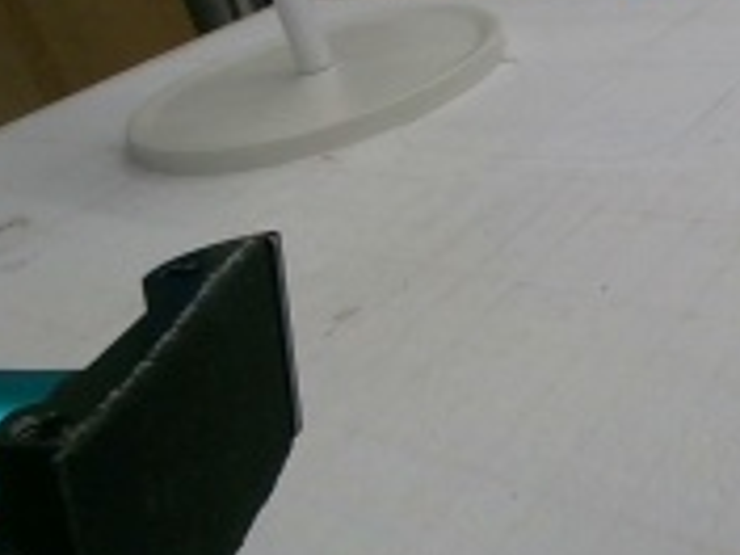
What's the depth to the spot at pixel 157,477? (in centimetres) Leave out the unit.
7.9
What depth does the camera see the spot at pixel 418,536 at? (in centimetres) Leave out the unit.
20.4
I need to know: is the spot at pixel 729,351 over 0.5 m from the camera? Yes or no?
No
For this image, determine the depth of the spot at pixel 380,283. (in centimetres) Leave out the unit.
31.0
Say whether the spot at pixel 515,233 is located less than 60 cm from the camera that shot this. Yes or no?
Yes
